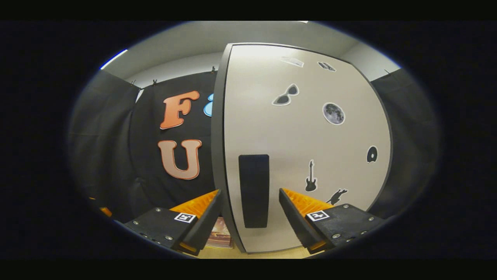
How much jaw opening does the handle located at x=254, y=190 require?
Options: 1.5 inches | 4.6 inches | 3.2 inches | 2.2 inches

1.5 inches

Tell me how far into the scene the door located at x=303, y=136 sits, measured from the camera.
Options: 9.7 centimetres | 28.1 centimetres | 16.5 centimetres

16.5 centimetres

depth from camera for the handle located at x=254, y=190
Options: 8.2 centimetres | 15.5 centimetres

15.5 centimetres

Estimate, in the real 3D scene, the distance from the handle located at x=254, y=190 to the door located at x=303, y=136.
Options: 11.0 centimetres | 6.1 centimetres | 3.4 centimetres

11.0 centimetres

